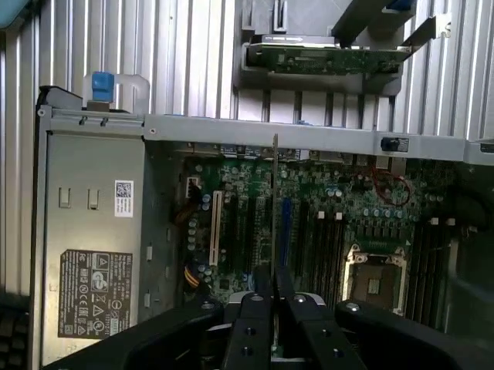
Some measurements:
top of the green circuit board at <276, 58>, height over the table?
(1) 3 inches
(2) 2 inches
(1)
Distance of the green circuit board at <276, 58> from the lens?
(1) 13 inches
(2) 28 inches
(1)
